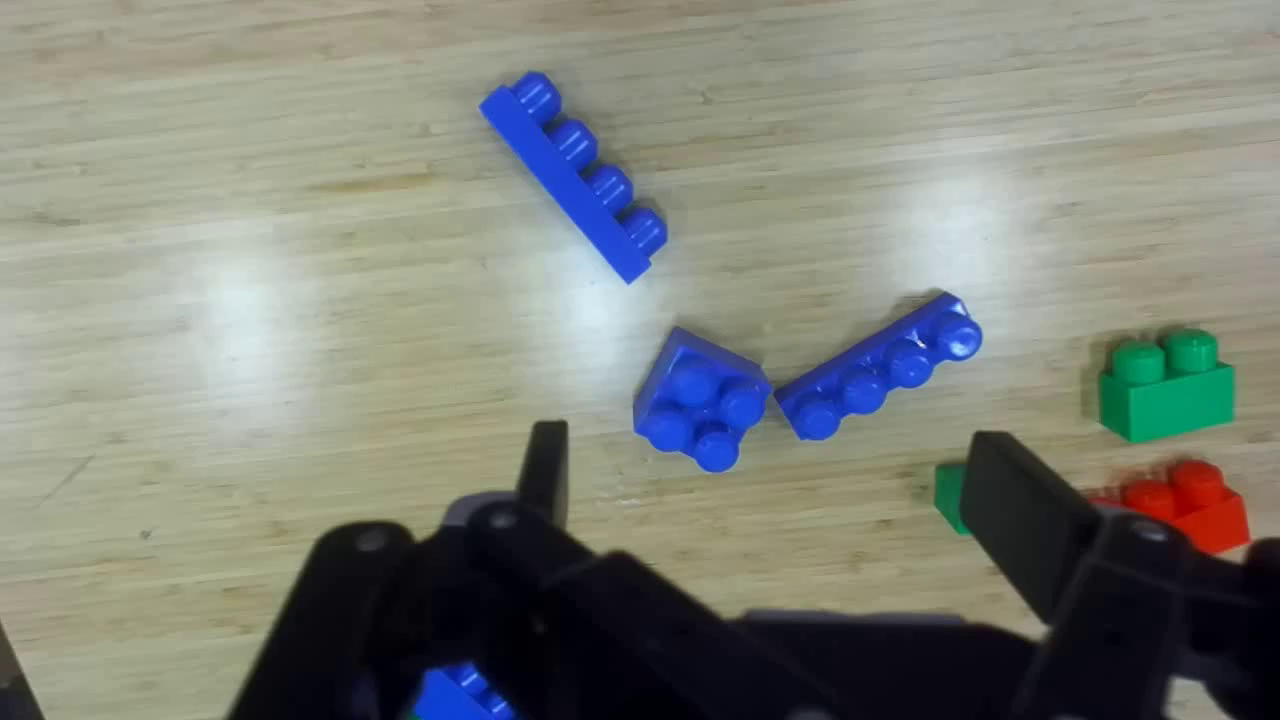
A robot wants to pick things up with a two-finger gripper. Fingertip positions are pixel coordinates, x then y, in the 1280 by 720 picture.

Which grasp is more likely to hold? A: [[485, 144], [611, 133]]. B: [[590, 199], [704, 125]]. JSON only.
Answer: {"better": "A", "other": "finger_hits_object"}

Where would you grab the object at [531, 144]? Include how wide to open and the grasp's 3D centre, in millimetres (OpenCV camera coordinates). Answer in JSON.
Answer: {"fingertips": [[544, 207], [621, 141]], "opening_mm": 58, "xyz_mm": [-34, -110, 427]}

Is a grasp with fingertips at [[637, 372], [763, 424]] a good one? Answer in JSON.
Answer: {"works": true}

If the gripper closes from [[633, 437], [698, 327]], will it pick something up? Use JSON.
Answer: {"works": true}

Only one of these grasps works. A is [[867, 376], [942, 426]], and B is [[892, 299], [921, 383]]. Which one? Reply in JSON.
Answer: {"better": "B", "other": "finger_hits_object"}

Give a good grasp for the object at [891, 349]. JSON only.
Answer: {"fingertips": [[857, 308], [884, 417]]}

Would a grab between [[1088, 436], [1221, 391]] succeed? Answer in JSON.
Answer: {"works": true}

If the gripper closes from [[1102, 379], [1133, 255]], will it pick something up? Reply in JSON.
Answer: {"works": false, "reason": "finger_hits_object"}

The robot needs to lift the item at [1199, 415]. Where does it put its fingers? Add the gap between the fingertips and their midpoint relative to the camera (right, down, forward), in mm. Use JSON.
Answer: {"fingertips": [[1084, 383], [1223, 342]], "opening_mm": 89, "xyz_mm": [330, 0, 472]}

